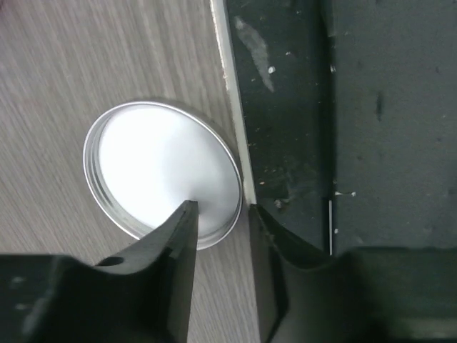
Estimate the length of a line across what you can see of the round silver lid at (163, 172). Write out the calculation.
Real size ~ 8.8 cm
Edges: (84, 159), (240, 186)
Size in the image = sqrt((240 - 84)**2 + (186 - 159)**2) = 158 px
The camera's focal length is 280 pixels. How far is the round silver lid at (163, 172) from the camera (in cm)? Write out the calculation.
Depth = focal length * real size / size in the image = 280 * 8.8 / 158 = 15.6 cm
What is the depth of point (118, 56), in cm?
12.4
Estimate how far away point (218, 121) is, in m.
0.128
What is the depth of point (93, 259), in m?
0.198
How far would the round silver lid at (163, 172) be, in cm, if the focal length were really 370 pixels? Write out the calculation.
Depth = focal length * real size / size in the image = 370 * 8.8 / 158 = 20.6 cm
